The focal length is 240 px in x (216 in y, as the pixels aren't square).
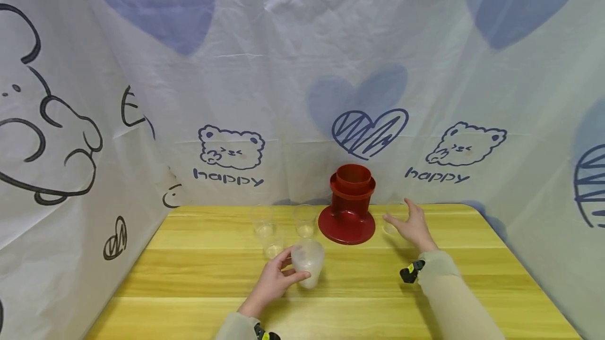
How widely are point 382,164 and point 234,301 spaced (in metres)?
0.54

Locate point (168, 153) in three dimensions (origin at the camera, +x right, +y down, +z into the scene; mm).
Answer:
(-373, -50, 650)

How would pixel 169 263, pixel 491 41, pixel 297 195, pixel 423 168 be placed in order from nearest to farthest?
1. pixel 491 41
2. pixel 169 263
3. pixel 423 168
4. pixel 297 195

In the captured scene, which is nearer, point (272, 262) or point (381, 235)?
point (272, 262)

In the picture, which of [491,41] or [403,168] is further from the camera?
[403,168]

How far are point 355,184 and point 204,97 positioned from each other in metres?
0.43

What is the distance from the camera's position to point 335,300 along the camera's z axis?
1.764ft

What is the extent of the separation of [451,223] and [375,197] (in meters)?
0.23

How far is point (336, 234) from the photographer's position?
735mm

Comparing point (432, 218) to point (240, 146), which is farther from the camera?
point (432, 218)

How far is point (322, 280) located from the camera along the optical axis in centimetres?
58.6

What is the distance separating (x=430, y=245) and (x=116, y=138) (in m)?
0.75

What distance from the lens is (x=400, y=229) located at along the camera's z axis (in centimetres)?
56.7

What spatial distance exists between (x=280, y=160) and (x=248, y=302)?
37.5 cm

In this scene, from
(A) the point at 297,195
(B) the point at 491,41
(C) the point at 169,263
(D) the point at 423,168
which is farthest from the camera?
(A) the point at 297,195

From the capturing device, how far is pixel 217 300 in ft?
1.79

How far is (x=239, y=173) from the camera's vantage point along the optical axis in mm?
702

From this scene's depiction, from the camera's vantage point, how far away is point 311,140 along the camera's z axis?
1.978ft

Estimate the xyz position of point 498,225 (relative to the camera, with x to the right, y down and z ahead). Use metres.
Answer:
(0.572, 0.182, 0.701)

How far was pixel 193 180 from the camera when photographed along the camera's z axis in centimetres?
72.3

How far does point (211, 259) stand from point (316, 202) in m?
0.36

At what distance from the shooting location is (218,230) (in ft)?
2.35

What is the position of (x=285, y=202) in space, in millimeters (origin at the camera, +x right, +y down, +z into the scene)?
(-63, 121, 798)
